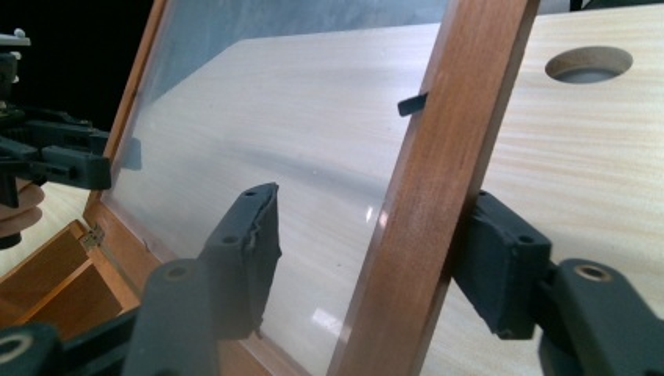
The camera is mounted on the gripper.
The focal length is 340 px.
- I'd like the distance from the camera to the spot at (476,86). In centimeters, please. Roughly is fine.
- About 8 cm from the camera.
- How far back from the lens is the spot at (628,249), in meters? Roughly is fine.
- It's about 0.15 m away.
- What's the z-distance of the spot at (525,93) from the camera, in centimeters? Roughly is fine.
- I'd estimate 25 cm.
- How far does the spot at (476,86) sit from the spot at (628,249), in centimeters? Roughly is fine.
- It's about 13 cm.
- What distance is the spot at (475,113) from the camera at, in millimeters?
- Looks like 78 mm.
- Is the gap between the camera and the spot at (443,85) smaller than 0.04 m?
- No.
